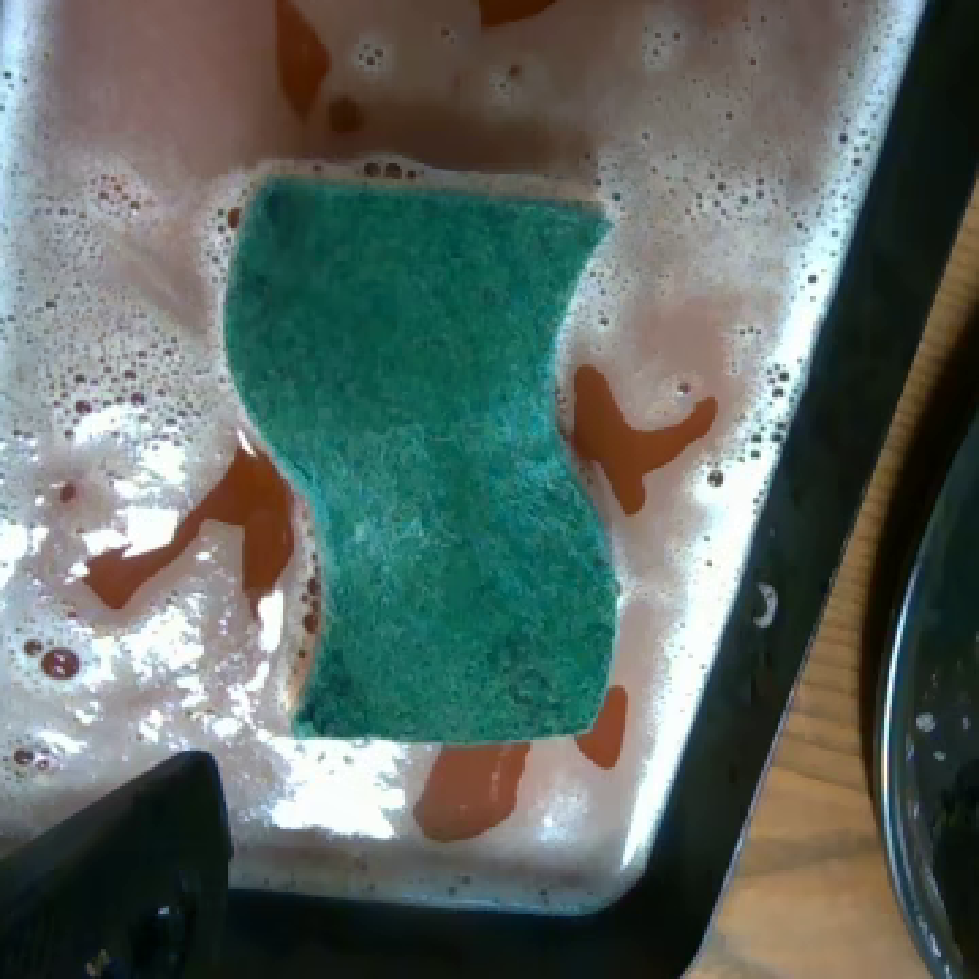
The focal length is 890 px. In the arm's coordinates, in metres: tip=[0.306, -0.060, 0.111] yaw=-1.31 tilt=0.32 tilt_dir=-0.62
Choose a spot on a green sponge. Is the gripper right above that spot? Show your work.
Green sponge: at (433, 477)
Where the gripper would land: (468, 545)
Offset right in the picture ≈ -0.006 m
Offset up in the picture ≈ 0.015 m
Picture right, in the arm's axes = (cos(yaw), sin(yaw)) = (cos(-1.31), sin(-1.31)) = (0.258, -0.966)
Picture up, in the arm's axes = (-sin(yaw), cos(yaw)) = (0.966, 0.258)
Move = offset right × picture right + offset up × picture up = -0.006 × (0.258, -0.966) + 0.015 × (0.966, 0.258) = (0.013, 0.010) m
New position = tip + move = (0.306, -0.060) + (0.013, 0.010) = (0.319, -0.050) m
Distance to move = √(0.013² + 0.010²) = 0.016 m
Lined up (within 0.02 m)? 0.016 < 0.02, so yes
